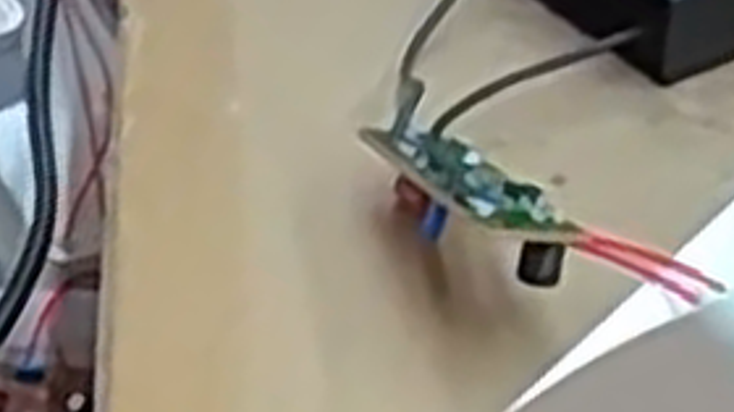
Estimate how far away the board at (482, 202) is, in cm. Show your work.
Endpoints: (360, 130), (568, 254)
Real size ≈ 3.6 cm
Size in pixels = √((568 − 360)² + (254 − 130)²) = 242 px
Focal length ≈ 1940 px
Depth = focal length × real size ÷ size in pixels = 1940 × 3.6 ÷ 242 = 28.9 cm
